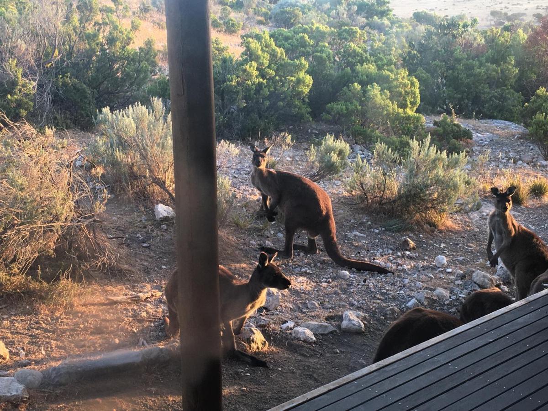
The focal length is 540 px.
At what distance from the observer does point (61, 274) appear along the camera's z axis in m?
5.77

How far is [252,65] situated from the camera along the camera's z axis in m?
13.3

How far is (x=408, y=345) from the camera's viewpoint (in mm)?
4227

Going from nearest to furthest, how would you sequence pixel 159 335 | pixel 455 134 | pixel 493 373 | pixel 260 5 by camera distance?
1. pixel 493 373
2. pixel 159 335
3. pixel 455 134
4. pixel 260 5

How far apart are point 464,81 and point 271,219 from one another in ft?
41.8

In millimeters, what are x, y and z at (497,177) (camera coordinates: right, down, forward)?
(4882, -603, 11695)

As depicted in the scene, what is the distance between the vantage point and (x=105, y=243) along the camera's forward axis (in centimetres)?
622

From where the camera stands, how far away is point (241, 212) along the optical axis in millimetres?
8578

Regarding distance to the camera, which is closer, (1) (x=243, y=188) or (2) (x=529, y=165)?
(1) (x=243, y=188)

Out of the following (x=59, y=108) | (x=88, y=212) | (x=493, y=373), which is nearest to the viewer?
(x=493, y=373)

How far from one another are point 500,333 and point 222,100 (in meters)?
10.8

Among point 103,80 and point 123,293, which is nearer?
point 123,293

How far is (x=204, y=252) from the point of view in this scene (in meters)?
2.66

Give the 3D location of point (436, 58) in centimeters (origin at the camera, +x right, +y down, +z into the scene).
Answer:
(596, -539, 1961)

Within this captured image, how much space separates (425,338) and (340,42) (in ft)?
56.7

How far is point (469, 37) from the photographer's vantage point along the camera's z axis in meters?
21.0

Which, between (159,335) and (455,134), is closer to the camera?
(159,335)

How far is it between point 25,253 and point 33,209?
45 cm

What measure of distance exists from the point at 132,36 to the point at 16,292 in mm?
10919

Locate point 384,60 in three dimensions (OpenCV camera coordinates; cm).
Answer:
(357, -469, 1725)

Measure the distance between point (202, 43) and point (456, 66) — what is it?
1781 centimetres

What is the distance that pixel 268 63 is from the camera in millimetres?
14234

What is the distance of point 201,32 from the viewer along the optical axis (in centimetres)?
248
